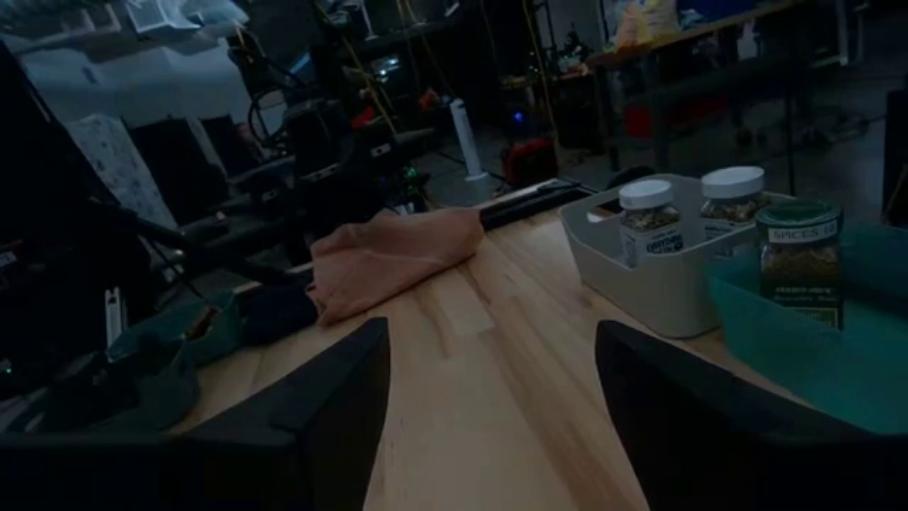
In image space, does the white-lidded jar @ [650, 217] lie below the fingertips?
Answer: no
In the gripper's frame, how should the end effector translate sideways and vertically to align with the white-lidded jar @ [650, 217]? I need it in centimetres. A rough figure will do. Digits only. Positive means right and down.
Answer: +16, +5
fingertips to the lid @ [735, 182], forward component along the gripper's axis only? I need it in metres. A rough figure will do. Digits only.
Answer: 0.26
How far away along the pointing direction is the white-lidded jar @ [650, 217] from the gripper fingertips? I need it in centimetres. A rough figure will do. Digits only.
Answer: 29
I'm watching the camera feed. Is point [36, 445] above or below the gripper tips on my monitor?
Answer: below
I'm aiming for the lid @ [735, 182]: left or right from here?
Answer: right
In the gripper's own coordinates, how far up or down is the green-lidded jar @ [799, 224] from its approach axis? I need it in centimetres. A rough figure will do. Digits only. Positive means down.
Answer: +2
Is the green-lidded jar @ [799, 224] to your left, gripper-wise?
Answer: no
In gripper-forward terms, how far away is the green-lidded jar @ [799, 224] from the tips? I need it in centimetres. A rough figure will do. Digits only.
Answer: 17
